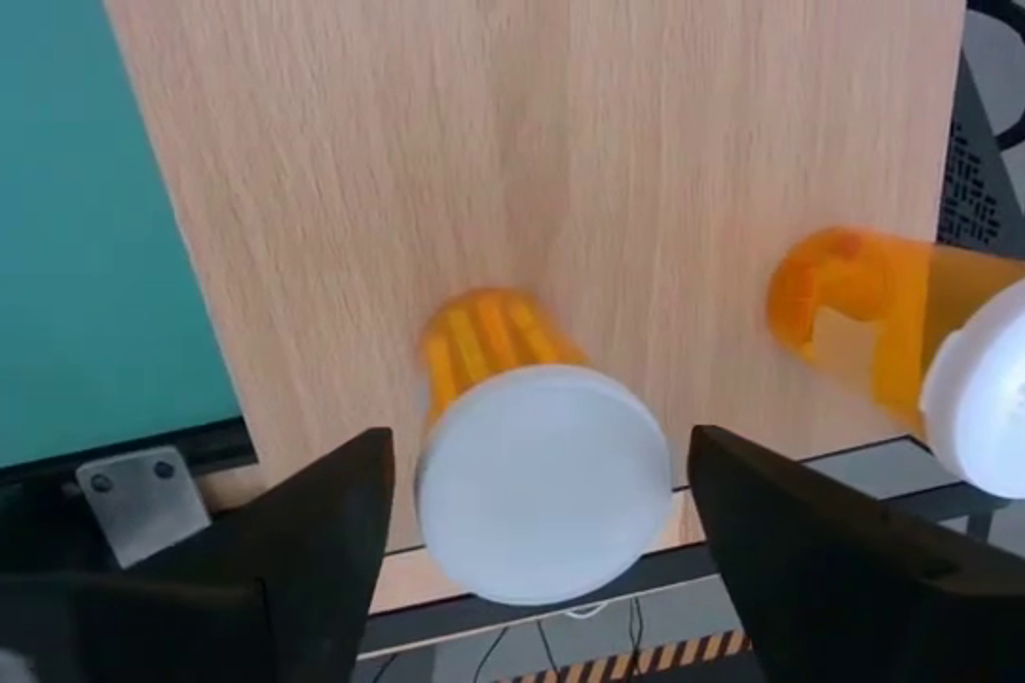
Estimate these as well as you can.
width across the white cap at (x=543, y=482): 0.042m
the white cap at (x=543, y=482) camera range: 0.098m
